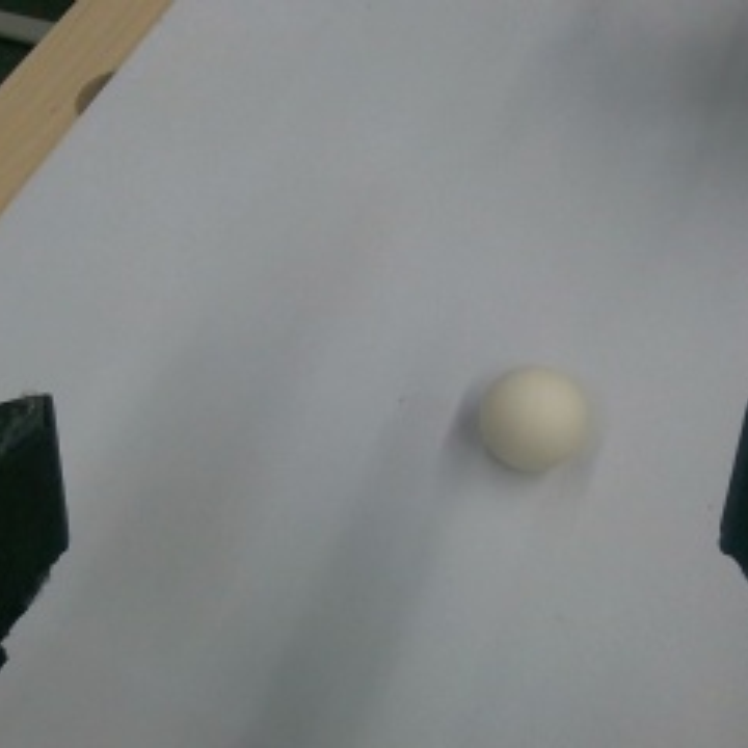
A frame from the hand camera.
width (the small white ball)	0.039 metres.
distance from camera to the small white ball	0.247 metres.
